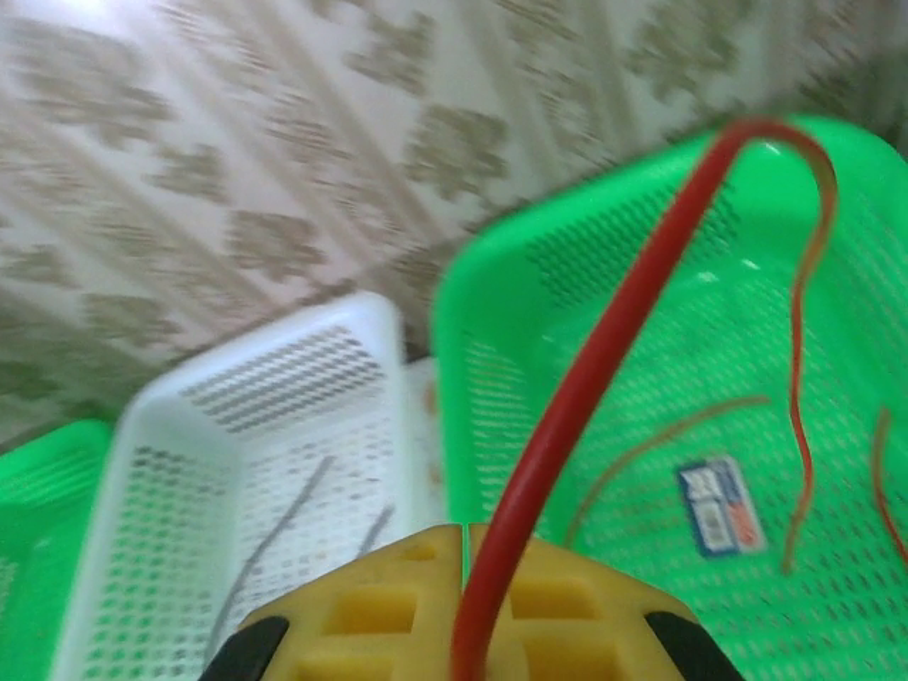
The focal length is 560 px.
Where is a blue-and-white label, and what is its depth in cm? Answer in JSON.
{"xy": [717, 497], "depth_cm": 32.1}
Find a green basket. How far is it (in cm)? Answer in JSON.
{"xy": [525, 294], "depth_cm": 39.6}
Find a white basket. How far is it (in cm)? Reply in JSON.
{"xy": [222, 440], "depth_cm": 49.2}
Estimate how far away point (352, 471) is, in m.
0.449
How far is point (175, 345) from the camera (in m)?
0.453
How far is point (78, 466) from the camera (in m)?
0.526
